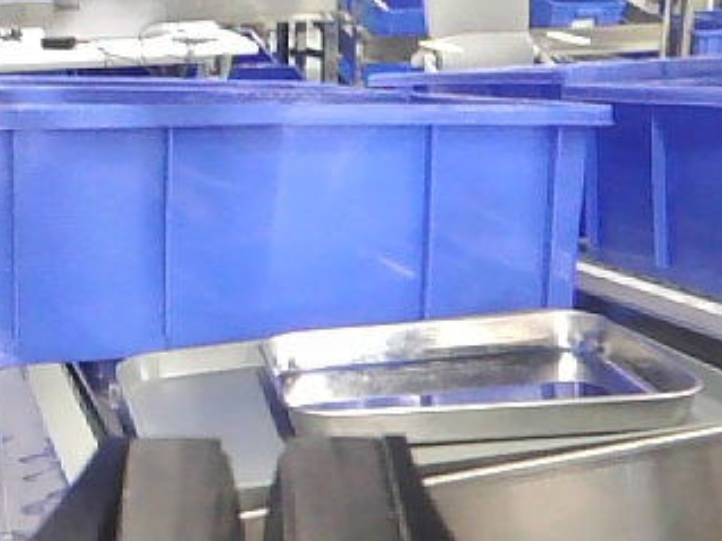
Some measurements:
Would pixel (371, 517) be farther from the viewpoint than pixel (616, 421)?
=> No
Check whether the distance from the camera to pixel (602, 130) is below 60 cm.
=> No
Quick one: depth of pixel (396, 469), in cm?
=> 10.8 cm
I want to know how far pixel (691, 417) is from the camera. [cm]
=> 67.7 cm
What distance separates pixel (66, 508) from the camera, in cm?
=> 10.2 cm
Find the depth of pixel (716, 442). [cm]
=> 59.9 cm
